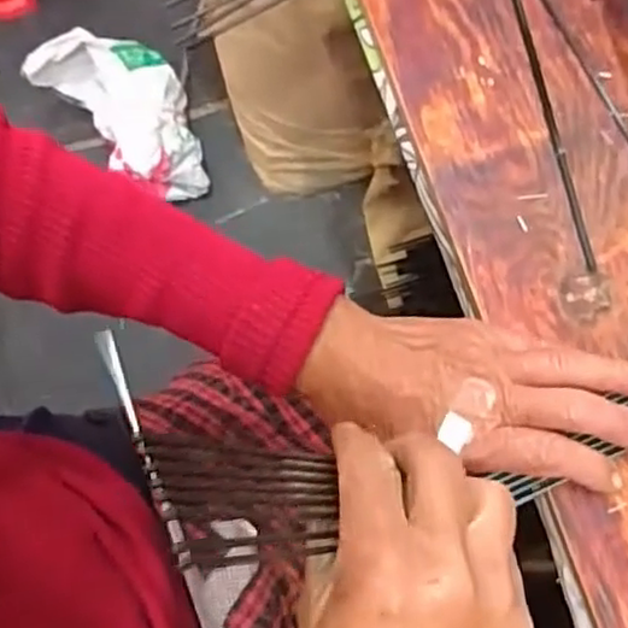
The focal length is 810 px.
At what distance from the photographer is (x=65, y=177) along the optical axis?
0.413 m

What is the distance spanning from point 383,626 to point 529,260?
0.796 feet

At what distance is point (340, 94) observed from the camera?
1.056 meters

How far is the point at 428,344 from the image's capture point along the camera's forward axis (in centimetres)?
39.9

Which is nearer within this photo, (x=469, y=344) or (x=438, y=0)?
(x=469, y=344)

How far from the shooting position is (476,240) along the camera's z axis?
0.447 m

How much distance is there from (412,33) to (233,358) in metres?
0.235

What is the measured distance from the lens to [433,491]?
28.5 centimetres

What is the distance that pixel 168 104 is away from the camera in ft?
4.232

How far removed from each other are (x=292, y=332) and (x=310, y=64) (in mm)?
726

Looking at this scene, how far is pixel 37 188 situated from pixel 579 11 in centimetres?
32.3

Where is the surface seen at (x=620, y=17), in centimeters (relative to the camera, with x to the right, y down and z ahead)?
(18.4, -17.6, 47.4)

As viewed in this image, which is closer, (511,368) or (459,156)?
(511,368)

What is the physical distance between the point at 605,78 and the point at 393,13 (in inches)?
5.24

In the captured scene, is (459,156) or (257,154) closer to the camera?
(459,156)

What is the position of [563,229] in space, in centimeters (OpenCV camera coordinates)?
(14.1, -4.6, 43.9)

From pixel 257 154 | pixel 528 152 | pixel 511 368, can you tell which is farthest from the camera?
pixel 257 154

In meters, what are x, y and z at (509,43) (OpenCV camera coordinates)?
(0.119, -0.160, 0.482)

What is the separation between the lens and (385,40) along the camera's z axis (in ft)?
1.563

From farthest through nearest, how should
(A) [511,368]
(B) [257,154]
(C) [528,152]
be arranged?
(B) [257,154]
(C) [528,152]
(A) [511,368]

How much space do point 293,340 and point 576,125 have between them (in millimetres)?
212

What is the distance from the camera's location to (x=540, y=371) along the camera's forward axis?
0.382 meters

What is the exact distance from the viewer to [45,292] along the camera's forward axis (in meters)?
0.424
